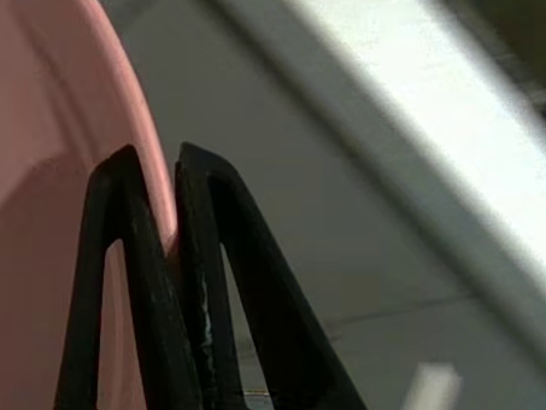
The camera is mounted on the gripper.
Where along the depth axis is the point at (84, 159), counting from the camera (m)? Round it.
Estimated at 0.14 m.
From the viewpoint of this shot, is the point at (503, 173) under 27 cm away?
nope
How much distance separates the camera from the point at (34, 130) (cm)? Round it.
14 cm or so.
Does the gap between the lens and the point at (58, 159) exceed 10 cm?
yep
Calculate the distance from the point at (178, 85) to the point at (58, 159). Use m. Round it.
Looks like 0.46 m.
